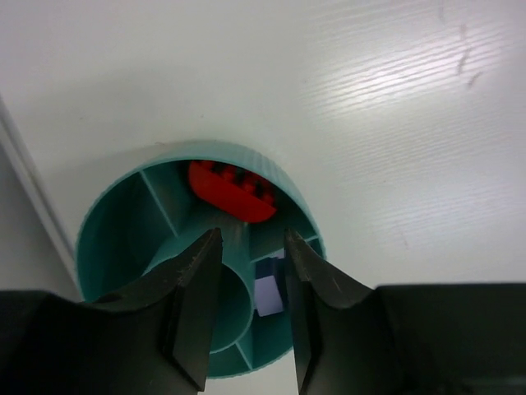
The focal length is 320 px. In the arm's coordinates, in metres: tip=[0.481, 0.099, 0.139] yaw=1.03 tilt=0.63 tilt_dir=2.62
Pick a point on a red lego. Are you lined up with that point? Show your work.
Red lego: pixel (232, 190)
Spot straight below the gripper: (256, 202)
Error right in the picture ≈ -0.015 m
Error up in the picture ≈ 0.008 m
Picture right, in the arm's axes = (cos(yaw), sin(yaw)) = (cos(1.03), sin(1.03)) = (0.515, 0.857)
Picture up, in the arm's axes = (-sin(yaw), cos(yaw)) = (-0.857, 0.515)
Move = error right · picture right + error up · picture up = -0.015 · (0.515, 0.857) + 0.008 · (-0.857, 0.515) = (-0.015, -0.009) m
Goal = tip + move = (0.481, 0.099) + (-0.015, -0.009) = (0.466, 0.090) m
Distance to move = √((-0.015)² + (-0.009)²) = 0.017 m
Lined up (within 0.02 m)? 0.017 < 0.02, so yes
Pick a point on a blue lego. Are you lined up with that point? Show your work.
Blue lego: pixel (269, 294)
Spot straight below the gripper: (256, 202)
Error right in the picture ≈ 0.008 m
Error up in the picture ≈ -0.070 m
Picture right, in the arm's axes = (cos(yaw), sin(yaw)) = (cos(1.03), sin(1.03)) = (0.515, 0.857)
Picture up, in the arm's axes = (-sin(yaw), cos(yaw)) = (-0.857, 0.515)
Move = error right · picture right + error up · picture up = 0.008 · (0.515, 0.857) + (-0.070) · (-0.857, 0.515) = (0.064, -0.029) m
Goal = tip + move = (0.481, 0.099) + (0.064, -0.029) = (0.545, 0.070) m
Distance to move = √(0.064² + (-0.029)²) = 0.070 m
Lined up (within 0.02 m)? 0.070 ≥ 0.02, so no
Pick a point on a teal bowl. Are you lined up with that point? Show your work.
Teal bowl: pixel (106, 222)
Spot straight below the gripper: (256, 202)
Error right in the picture ≈ -0.098 m
Error up in the picture ≈ -0.012 m
Picture right, in the arm's axes = (cos(yaw), sin(yaw)) = (cos(1.03), sin(1.03)) = (0.515, 0.857)
Picture up, in the arm's axes = (-sin(yaw), cos(yaw)) = (-0.857, 0.515)
Move = error right · picture right + error up · picture up = -0.098 · (0.515, 0.857) + (-0.012) · (-0.857, 0.515) = (-0.040, -0.090) m
Goal = tip + move = (0.481, 0.099) + (-0.040, -0.090) = (0.441, 0.009) m
Distance to move = √((-0.040)² + (-0.090)²) = 0.098 m
Lined up (within 0.02 m)? 0.098 ≥ 0.02, so no
